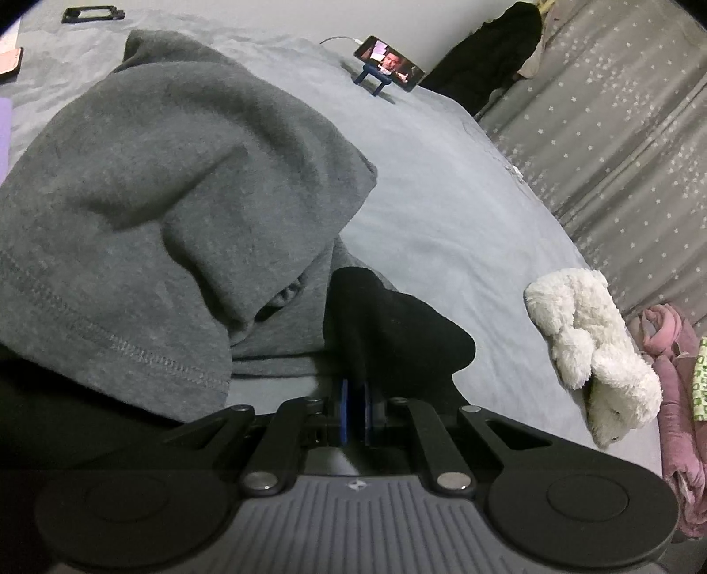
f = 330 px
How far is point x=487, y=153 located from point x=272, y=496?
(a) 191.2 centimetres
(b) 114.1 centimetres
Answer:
(b) 114.1 centimetres
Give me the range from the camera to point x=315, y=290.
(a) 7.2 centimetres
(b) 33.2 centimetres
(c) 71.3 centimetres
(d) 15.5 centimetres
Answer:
(d) 15.5 centimetres
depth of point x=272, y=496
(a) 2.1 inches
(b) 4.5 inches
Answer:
(a) 2.1 inches
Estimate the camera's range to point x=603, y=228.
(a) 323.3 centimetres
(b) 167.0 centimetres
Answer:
(b) 167.0 centimetres
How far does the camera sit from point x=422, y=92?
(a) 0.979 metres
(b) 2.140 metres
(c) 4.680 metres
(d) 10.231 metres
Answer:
(a) 0.979 metres
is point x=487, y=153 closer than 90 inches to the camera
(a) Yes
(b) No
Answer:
(a) Yes
